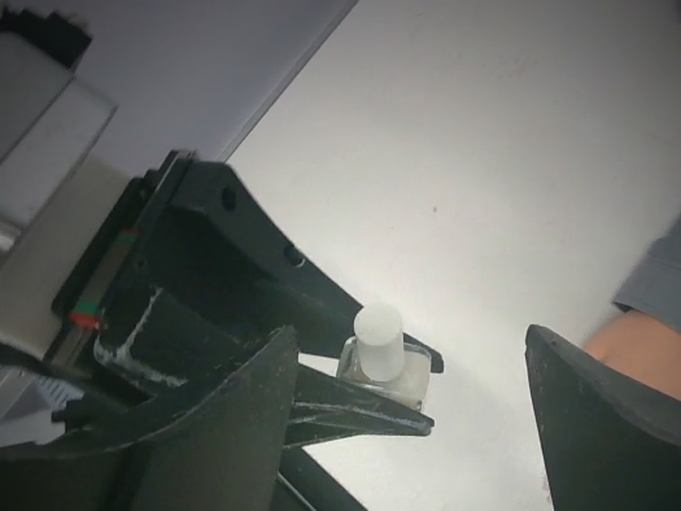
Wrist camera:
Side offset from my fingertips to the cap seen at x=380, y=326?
Left: 10 millimetres.

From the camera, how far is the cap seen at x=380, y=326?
166 millimetres.

